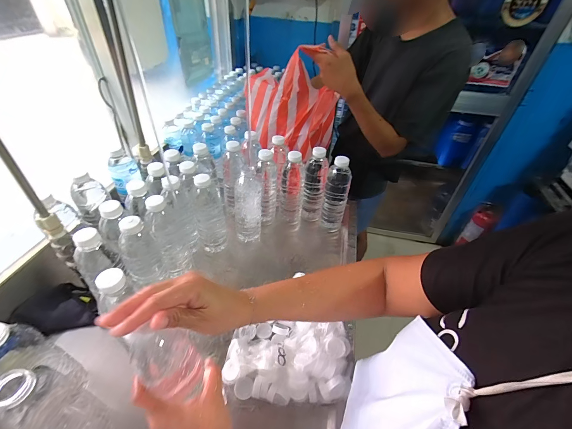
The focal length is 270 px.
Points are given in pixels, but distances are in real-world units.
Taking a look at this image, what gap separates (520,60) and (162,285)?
169.3 centimetres

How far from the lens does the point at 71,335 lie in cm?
49.0

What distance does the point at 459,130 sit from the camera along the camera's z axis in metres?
2.230

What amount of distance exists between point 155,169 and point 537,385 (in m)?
0.607

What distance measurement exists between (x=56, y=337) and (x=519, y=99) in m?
1.931

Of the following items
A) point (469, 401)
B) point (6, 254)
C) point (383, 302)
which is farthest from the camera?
point (6, 254)

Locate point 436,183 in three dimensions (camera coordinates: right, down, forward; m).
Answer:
(1.404, -0.290, 2.517)

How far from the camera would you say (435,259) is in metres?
0.332

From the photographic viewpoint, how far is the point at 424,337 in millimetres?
271

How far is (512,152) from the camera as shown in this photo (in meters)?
1.550

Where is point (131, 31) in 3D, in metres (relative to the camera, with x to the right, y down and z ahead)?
(-0.516, -0.609, 0.901)

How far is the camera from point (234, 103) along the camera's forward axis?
0.955 m

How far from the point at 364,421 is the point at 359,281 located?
0.157m

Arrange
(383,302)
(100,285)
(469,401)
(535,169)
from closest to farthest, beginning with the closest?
(469,401) → (100,285) → (383,302) → (535,169)

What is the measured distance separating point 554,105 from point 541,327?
169.1 cm

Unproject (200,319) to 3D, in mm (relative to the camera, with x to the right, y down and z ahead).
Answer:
(-90, 110, 284)

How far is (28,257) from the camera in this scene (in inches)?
19.07

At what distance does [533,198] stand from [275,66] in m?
1.388

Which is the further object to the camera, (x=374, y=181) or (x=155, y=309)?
(x=374, y=181)

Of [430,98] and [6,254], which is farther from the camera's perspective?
[430,98]

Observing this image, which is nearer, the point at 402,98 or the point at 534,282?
the point at 534,282

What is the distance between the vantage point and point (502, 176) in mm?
1656

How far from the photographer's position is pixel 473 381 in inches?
8.09
